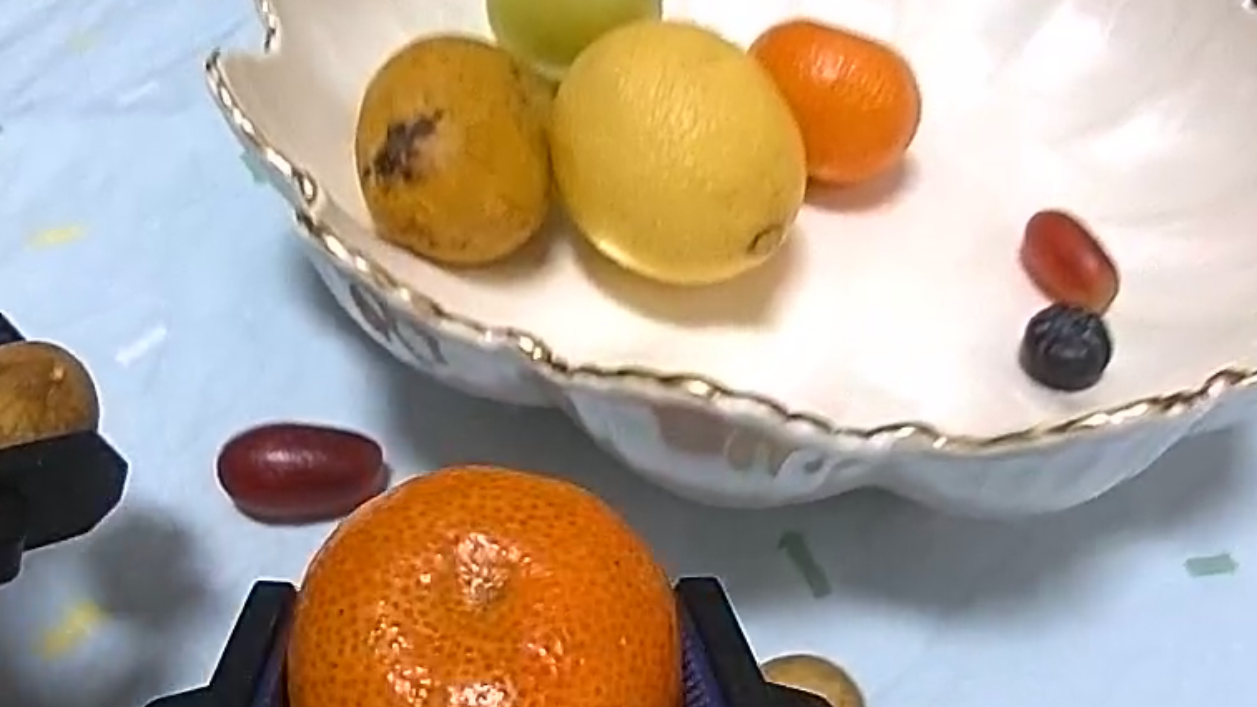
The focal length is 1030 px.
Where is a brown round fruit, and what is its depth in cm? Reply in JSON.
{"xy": [29, 388], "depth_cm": 15.0}
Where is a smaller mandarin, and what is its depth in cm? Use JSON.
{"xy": [850, 88], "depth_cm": 22.8}
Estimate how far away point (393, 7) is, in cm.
27.5
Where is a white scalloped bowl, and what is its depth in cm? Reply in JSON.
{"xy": [1091, 50], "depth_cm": 26.3}
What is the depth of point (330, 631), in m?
0.101
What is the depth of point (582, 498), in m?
0.112
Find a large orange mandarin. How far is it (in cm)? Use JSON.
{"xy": [481, 666], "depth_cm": 9.4}
